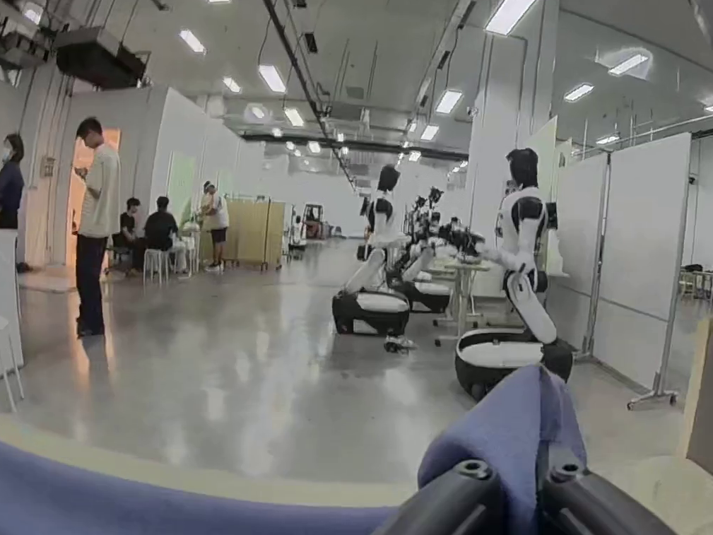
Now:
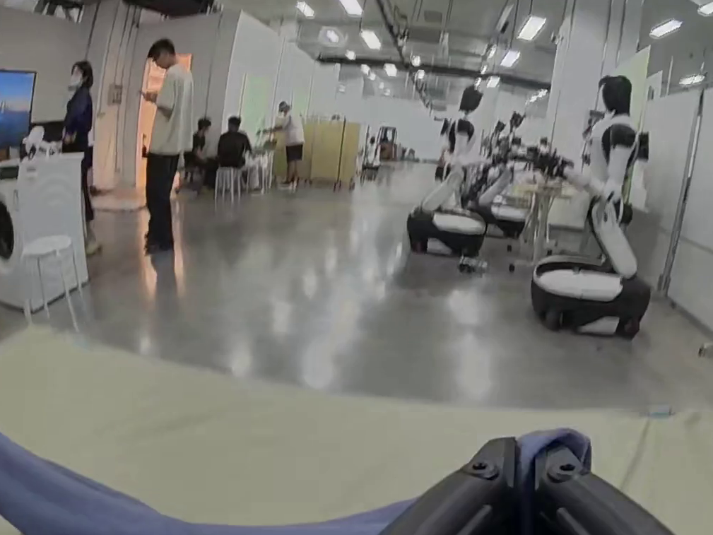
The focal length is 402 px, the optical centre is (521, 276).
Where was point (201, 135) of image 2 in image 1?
[129, 215]
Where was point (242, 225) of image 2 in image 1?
[171, 308]
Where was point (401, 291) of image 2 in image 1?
[331, 373]
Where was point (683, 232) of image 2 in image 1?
[602, 292]
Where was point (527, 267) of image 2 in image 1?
[452, 341]
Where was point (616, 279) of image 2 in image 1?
[537, 346]
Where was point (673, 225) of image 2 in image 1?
[591, 286]
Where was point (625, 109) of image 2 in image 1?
[532, 182]
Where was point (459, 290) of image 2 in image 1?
[386, 370]
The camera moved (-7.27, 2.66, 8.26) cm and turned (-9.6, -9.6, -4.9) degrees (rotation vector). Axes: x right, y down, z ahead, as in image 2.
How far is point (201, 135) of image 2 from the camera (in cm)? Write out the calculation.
Match in image 1: (129, 215)
Lens distortion: too large to triangulate
Estimated depth ≈ 475.3 cm
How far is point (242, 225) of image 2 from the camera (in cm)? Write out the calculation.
Match in image 1: (171, 308)
Lens distortion: too large to triangulate
Estimated depth ≈ 369.4 cm
